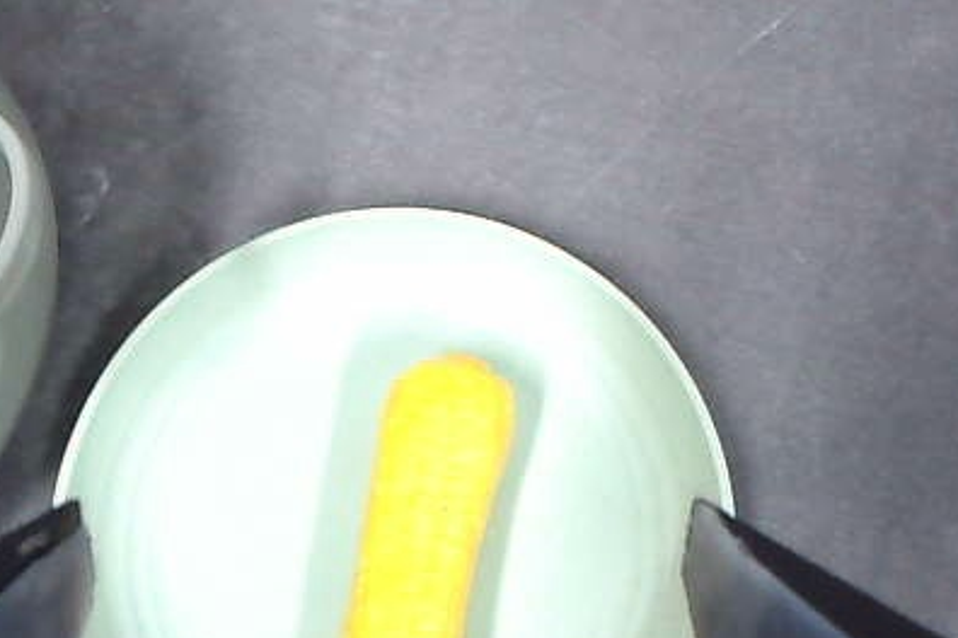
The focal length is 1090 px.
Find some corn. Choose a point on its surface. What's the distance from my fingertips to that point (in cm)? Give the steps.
Where the fingertips would meet: at (388, 528), depth ~ 13.4 cm
Corn: at (448, 419), depth ~ 31.5 cm
Ahead = object depth - fingertip depth = 31.5 - 13.4 = 18.1 cm
Right of the fingertips ~ 1.7 cm
Down from the fingertips ~ 0.3 cm
Straight-line distance = sqrt(ahead**2 + right**2 + down**2) = sqrt(18.1**2 + 1.7**2 + 0.3**2) = 18.2 cm
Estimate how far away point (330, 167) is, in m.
0.393
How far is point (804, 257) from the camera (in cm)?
36.6
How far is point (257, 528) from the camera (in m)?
0.345
